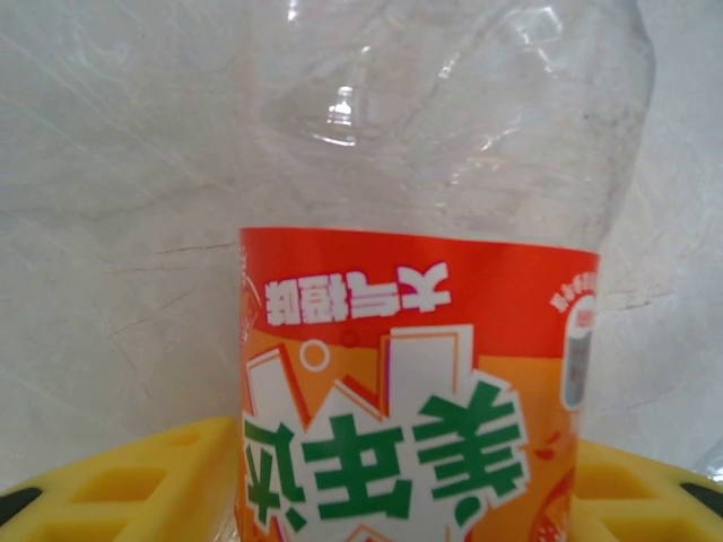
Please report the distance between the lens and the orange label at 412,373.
5.4 centimetres.
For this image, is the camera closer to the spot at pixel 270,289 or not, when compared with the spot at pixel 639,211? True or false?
True.
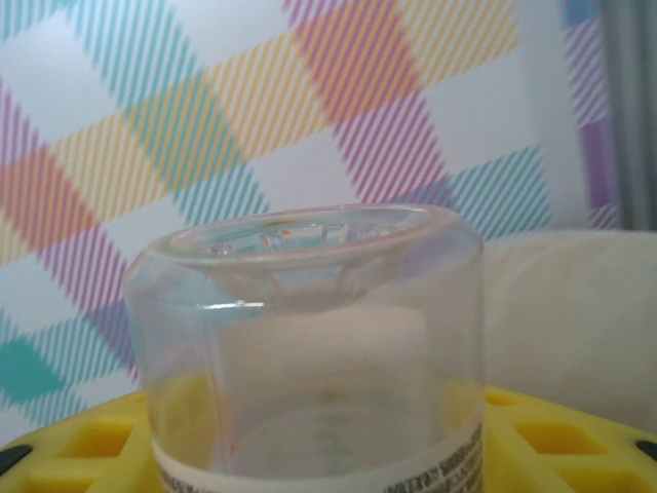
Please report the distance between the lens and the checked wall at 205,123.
37.6 centimetres.
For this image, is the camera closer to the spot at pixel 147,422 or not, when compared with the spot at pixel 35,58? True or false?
True.
